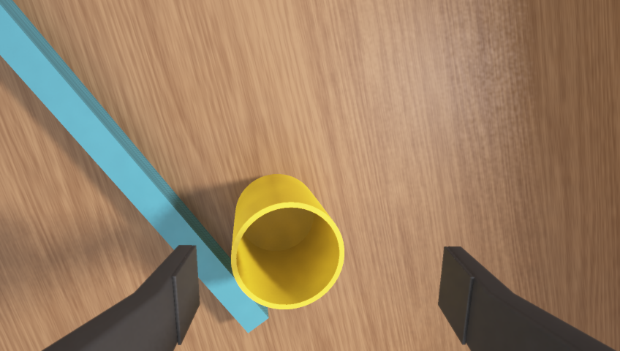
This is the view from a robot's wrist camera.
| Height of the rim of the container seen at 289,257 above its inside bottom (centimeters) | 5.9 |
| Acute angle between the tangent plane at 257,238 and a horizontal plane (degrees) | 0 |
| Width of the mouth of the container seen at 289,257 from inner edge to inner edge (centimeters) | 4.4 |
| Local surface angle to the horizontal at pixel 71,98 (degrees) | 0 |
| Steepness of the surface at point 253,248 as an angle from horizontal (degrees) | 89 |
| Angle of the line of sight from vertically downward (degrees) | 15 |
